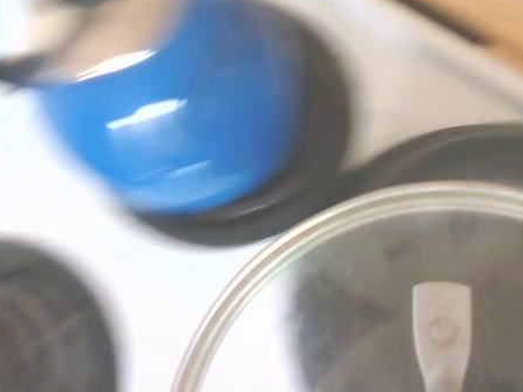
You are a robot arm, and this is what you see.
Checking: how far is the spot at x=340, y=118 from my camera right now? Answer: 46.5 centimeters
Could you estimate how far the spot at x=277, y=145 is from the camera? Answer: 42.2 centimeters
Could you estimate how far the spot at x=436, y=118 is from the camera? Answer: 46.2 centimeters
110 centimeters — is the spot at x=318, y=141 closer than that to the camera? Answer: yes
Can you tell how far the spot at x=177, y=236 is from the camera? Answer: 45.6 centimeters
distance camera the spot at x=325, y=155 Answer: 45.3 centimeters
